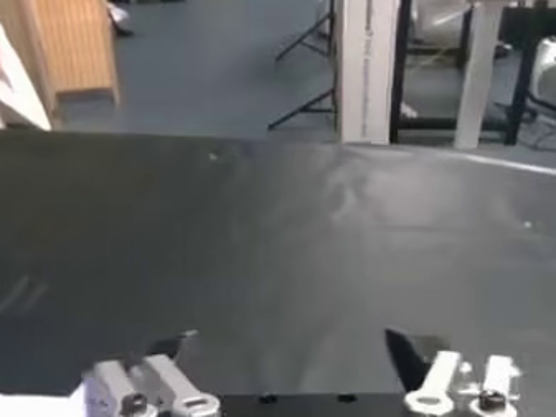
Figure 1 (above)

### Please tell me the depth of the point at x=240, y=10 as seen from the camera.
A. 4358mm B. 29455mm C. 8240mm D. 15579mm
A.

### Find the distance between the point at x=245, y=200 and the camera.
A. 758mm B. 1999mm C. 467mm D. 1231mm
C.

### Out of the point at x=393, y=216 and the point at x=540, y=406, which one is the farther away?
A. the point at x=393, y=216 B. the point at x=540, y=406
A.

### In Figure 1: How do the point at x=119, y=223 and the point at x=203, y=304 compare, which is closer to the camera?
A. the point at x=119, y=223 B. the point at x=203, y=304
B.

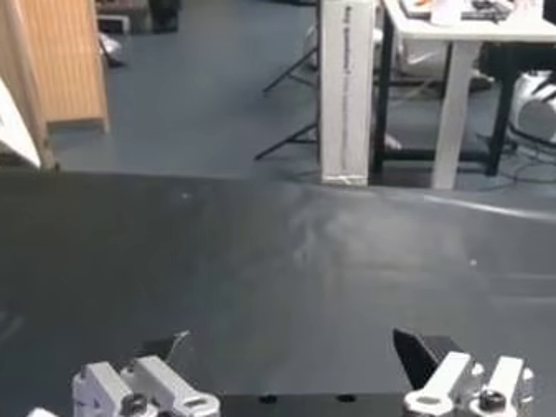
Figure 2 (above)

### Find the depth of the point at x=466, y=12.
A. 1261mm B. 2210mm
A.

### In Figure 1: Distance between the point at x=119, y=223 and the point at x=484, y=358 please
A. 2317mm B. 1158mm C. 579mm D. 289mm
D.

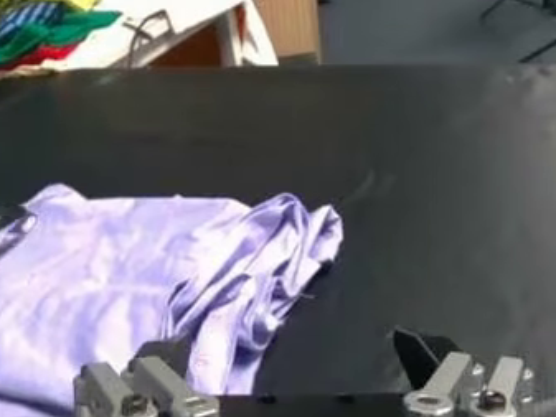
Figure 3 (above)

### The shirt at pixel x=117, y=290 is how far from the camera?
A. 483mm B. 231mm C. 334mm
C.

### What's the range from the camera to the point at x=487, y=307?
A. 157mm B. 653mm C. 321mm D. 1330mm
C.

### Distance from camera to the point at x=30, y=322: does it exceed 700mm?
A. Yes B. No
B.

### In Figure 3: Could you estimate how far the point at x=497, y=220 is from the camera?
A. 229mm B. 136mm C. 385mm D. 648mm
C.

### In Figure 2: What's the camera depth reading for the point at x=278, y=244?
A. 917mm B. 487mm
B.

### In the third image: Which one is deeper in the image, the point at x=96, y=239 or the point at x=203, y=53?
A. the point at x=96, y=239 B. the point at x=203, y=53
B.

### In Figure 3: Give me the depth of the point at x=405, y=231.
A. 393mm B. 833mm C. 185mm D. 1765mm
A.

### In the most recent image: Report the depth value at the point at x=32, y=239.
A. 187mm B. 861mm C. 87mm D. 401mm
D.

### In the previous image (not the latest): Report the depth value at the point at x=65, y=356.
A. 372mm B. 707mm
A.

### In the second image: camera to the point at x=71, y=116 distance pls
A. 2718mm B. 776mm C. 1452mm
A.

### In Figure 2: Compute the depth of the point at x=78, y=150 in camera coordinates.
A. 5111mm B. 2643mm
B.

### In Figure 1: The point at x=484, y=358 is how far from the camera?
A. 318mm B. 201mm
A.

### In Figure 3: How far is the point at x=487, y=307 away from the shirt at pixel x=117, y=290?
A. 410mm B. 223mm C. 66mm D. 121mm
B.

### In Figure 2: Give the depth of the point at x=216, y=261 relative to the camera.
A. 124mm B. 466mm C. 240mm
B.

